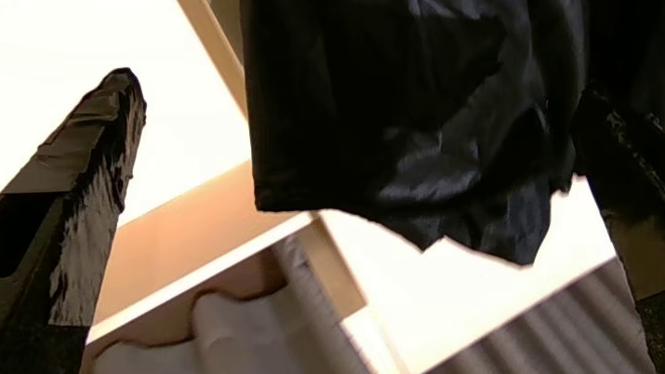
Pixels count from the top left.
Question: What's nearer the camera in this picture, point column 451, row 303 or point column 134, row 18?
Answer: Point column 134, row 18.

Question: Judge whether point column 73, row 84 lies more than 20 centimeters away from the camera.
Answer: Yes.

Question: Do you think point column 46, row 14 or point column 164, row 140 is closer to the camera?
Answer: Point column 46, row 14.

Question: Distance of point column 201, row 56 from the lens?
Answer: 34.8 centimeters.

